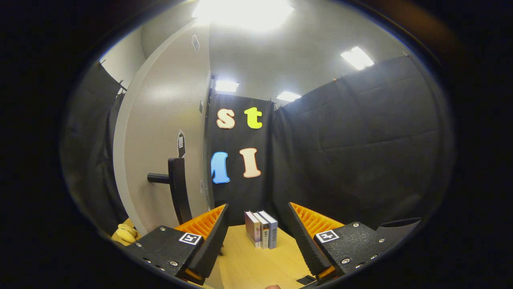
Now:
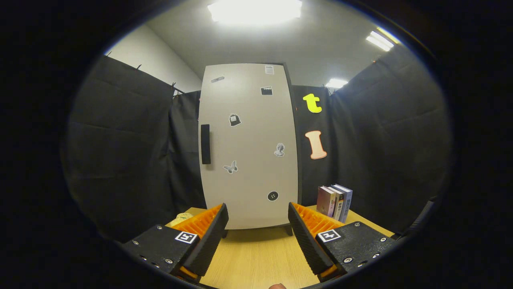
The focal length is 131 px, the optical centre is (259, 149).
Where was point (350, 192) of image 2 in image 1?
[275, 222]
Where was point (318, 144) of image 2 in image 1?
[252, 162]
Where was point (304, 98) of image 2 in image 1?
[246, 111]
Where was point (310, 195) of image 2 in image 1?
[240, 217]
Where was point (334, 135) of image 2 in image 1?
[270, 154]
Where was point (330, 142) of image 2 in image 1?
[266, 161]
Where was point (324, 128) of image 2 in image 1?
[262, 146]
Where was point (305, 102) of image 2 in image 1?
[246, 116]
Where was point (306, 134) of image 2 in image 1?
[240, 151]
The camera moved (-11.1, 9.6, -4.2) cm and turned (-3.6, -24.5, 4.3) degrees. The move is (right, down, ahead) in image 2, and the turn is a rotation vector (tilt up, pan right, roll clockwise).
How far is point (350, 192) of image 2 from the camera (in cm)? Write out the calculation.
Match in image 1: (275, 222)
Lens distortion: too large to triangulate
Estimated depth ≈ 43.6 cm
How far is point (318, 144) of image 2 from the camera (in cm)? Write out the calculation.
Match in image 1: (252, 162)
Lens distortion: small
With the camera's turn undone = (252, 162) rotated by (3.6, 24.5, -4.3) degrees = (311, 153)
Parallax in y = 153 − 144 = 9 px, too small to triangulate
Estimated depth ≈ 105.9 cm
